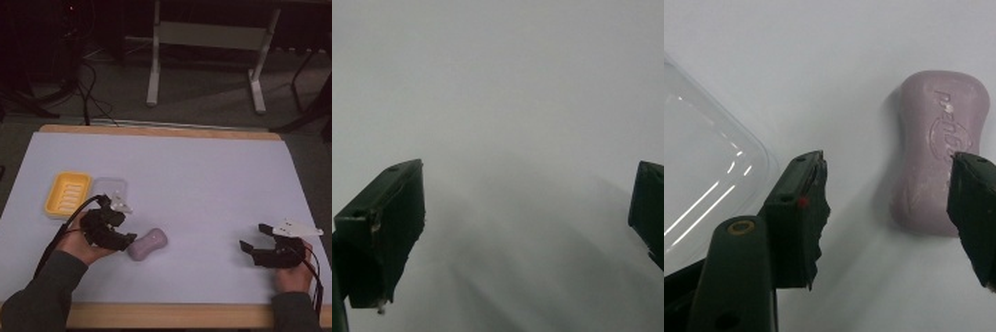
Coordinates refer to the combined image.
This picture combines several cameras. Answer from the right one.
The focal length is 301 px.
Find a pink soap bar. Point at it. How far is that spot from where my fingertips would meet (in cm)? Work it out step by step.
Where the fingertips would meet: at (886, 185), depth ≈ 11.4 cm
Pink soap bar: at (937, 148), depth ≈ 15.1 cm
Forward = object depth − fingertip depth = 15.1 − 11.4 = 3.7 cm
Right of the fingertips ≈ 2.9 cm
Down from the fingertips ≈ -1.6 cm
Distance = √(forward² + right² + down²) = √(3.7² + 2.9² + (-1.6)²) = 5.0 cm
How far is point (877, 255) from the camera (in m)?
0.168
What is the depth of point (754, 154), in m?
0.185
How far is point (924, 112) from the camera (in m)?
0.158
